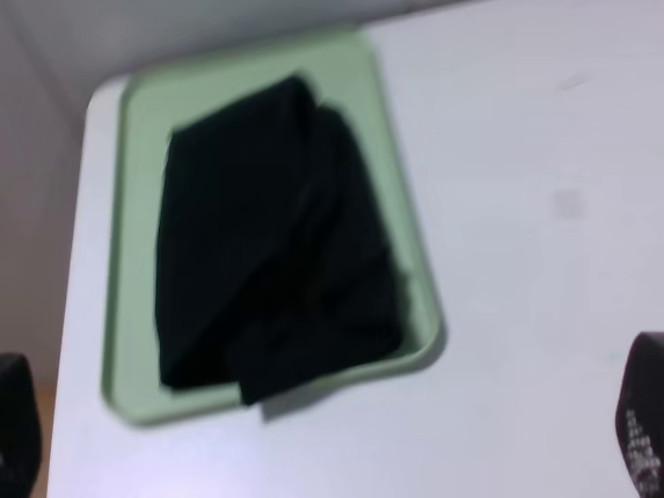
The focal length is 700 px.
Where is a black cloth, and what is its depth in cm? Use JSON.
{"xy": [276, 280], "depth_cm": 50.4}
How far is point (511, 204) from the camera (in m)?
0.558
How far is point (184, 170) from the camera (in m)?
0.585
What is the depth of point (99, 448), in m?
0.509
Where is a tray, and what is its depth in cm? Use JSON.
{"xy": [162, 97], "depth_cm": 70.8}
